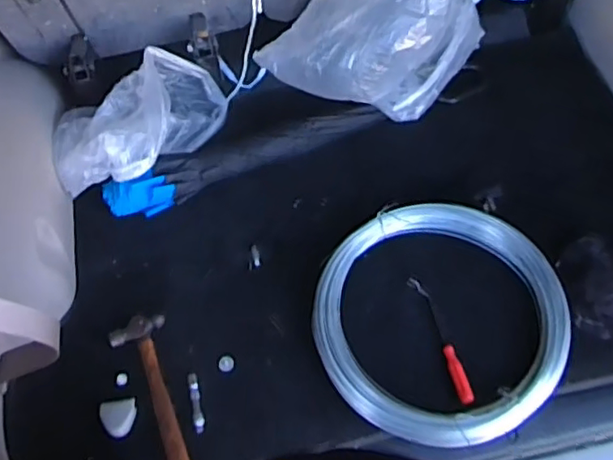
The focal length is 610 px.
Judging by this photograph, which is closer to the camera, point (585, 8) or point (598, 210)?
point (598, 210)

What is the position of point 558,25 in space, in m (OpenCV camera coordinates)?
(0.559, -0.455, 1.353)

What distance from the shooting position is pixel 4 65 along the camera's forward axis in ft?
4.07

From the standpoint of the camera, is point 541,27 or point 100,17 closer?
point 100,17

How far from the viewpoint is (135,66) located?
1199 millimetres

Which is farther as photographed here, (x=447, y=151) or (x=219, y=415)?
(x=447, y=151)

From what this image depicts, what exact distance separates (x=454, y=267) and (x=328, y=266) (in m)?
0.22

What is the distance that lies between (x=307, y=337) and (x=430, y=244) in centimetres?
27.7

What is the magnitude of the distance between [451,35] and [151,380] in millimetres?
851

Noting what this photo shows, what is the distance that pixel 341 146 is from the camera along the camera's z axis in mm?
1220

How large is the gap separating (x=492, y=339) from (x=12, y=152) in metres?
0.91

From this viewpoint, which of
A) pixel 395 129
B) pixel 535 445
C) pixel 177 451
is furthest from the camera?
pixel 395 129

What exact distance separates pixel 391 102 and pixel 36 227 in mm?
699

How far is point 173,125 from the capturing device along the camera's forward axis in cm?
123.0

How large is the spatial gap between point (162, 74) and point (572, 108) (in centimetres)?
84.1

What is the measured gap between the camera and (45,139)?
1184 mm

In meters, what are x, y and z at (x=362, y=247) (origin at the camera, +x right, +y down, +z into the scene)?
(0.101, 0.032, 1.112)

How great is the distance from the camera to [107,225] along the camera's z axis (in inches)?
46.08

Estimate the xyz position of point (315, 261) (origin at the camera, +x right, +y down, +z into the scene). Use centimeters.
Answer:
(1.8, 6.0, 117.1)

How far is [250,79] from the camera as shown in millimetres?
1338

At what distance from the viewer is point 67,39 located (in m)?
1.22

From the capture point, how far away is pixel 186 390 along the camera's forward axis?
1.02m

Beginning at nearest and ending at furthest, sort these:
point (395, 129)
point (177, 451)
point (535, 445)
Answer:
1. point (177, 451)
2. point (535, 445)
3. point (395, 129)
